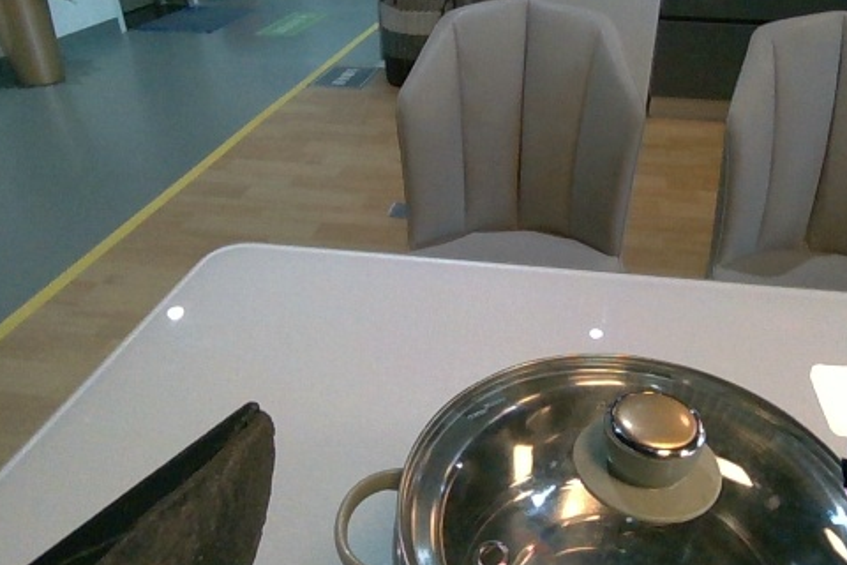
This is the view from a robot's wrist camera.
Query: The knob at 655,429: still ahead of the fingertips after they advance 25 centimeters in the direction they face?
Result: no
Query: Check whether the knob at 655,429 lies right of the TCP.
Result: yes
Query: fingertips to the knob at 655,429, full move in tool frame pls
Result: right: 6.5 centimeters, down: 15.0 centimeters, forward: 16.8 centimeters
